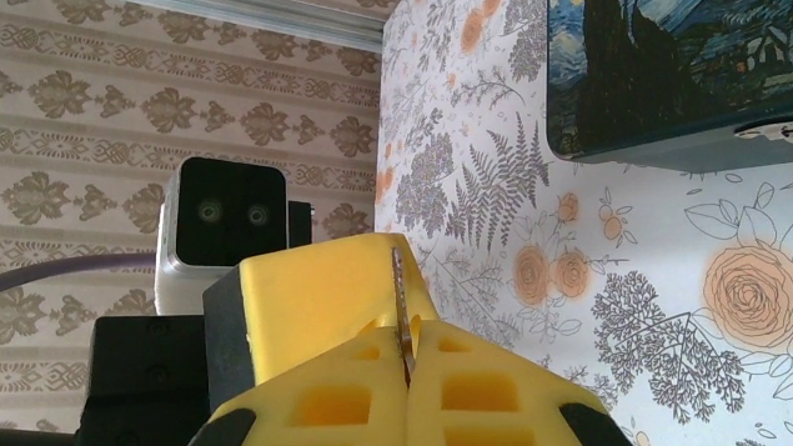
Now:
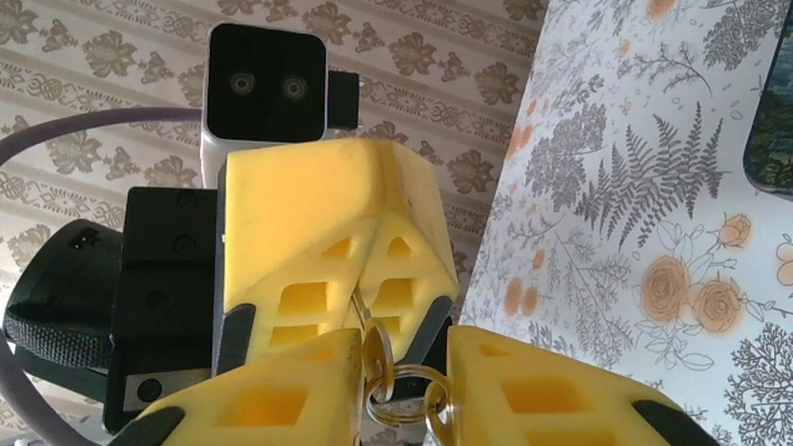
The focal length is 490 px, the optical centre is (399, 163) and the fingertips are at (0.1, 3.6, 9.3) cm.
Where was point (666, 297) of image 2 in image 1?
[534, 282]
